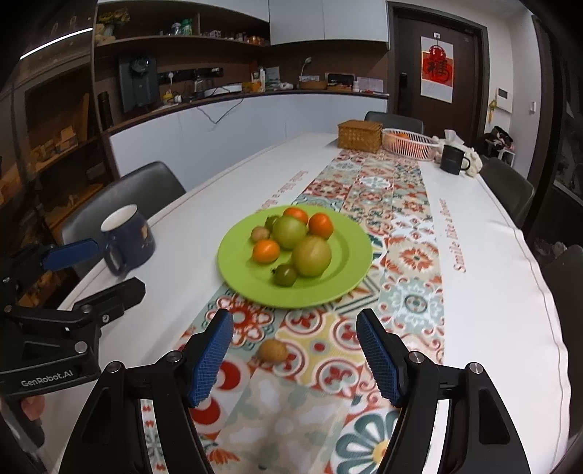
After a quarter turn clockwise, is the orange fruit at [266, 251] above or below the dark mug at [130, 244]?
below
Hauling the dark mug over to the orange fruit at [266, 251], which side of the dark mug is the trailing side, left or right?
left
